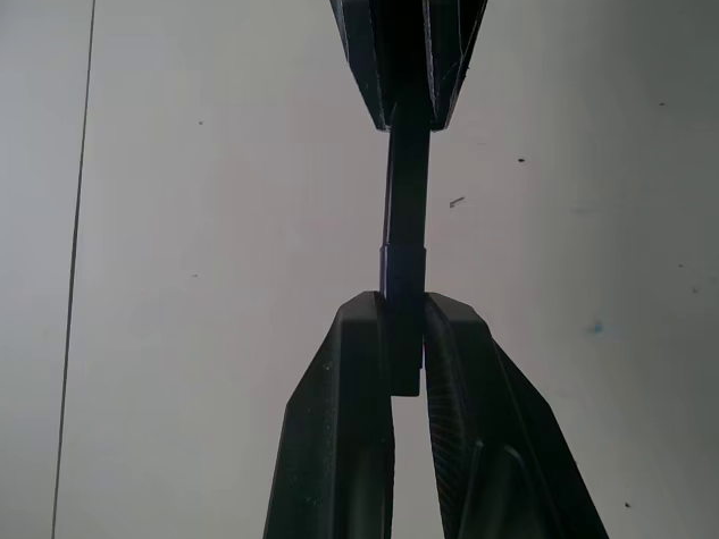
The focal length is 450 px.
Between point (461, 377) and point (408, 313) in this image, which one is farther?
point (408, 313)

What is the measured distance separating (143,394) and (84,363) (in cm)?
3.6

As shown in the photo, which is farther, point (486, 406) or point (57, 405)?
point (57, 405)

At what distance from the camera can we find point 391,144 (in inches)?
3.91

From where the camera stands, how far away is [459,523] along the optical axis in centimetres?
6.7

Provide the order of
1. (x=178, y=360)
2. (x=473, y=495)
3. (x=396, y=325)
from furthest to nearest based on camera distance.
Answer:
1. (x=178, y=360)
2. (x=396, y=325)
3. (x=473, y=495)

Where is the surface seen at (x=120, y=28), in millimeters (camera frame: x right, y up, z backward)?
(-136, 138, -252)

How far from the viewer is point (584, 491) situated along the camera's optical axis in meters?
0.058

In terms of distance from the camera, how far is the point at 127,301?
0.193m

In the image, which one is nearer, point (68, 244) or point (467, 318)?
point (467, 318)

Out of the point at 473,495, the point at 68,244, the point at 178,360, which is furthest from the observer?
the point at 68,244

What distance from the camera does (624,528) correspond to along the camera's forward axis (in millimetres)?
118

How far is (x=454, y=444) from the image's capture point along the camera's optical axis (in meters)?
0.068

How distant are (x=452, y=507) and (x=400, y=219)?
5.7 cm

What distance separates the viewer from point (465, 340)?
0.245ft

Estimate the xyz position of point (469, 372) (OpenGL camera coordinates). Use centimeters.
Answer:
(1.7, -1.6, -6.9)

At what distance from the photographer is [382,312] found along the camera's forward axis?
8.6 centimetres

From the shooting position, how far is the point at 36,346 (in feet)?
0.657

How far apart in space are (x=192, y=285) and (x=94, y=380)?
5.8 cm

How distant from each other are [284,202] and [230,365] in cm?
6.8

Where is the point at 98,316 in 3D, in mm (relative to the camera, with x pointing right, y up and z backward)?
(-115, -21, -195)

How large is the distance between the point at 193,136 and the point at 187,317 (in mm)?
87

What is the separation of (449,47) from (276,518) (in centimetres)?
8.5
